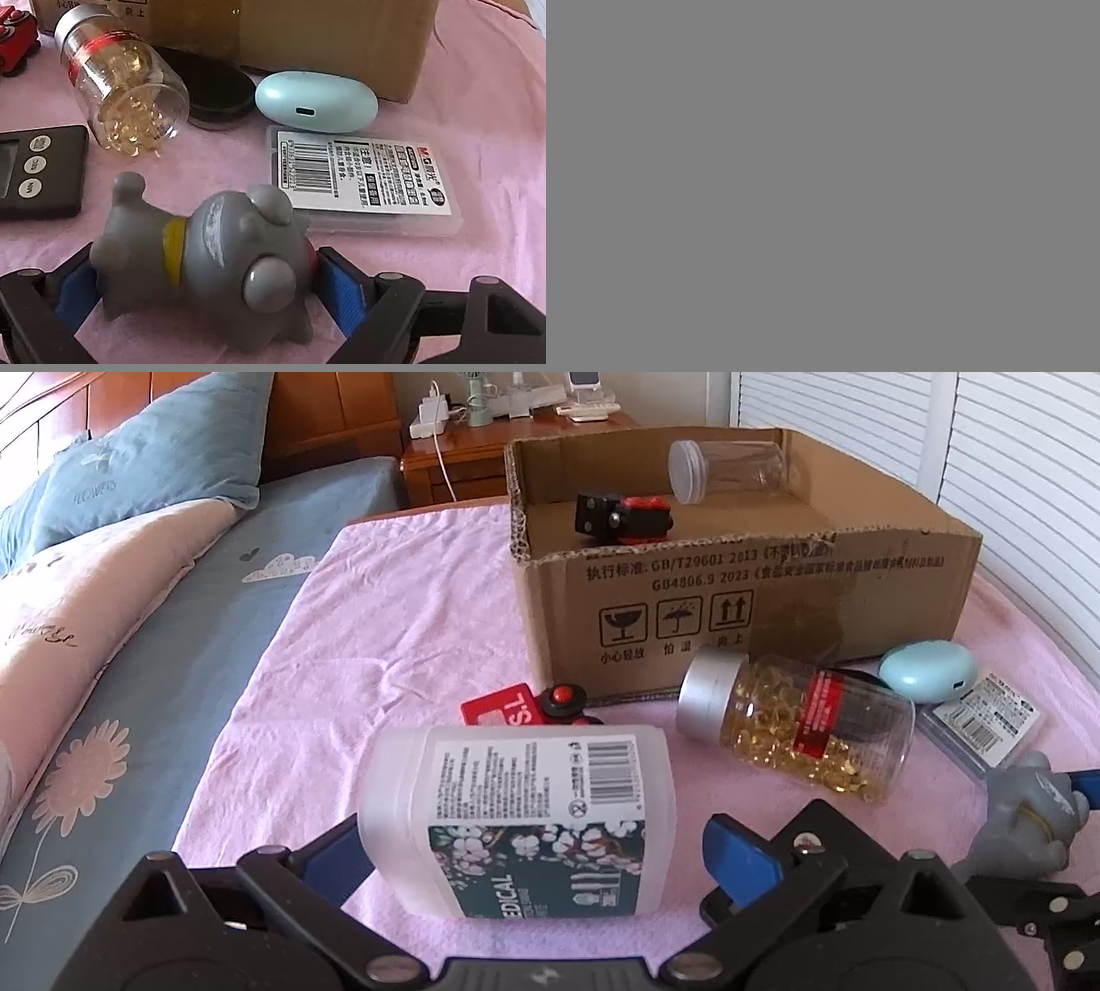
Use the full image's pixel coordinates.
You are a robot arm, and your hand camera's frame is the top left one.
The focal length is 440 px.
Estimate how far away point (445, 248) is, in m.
0.164
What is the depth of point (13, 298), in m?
0.079
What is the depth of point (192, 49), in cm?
24.6
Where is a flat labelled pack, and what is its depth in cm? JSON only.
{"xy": [363, 180], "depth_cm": 18.0}
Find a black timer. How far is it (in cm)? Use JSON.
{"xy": [15, 174], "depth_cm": 18.2}
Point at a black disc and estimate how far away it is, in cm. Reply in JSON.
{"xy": [215, 93], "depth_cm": 21.7}
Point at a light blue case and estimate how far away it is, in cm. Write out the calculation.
Position in the image: (316, 102)
Opposite edges: (255, 94), (378, 111)
Size in the image = √((378 - 255)² + (111 - 94)²) = 124 px
Real size ≈ 5.7 cm
Distance = focal length · real size / size in the image = 440 · 5.7 / 124 = 20.2 cm
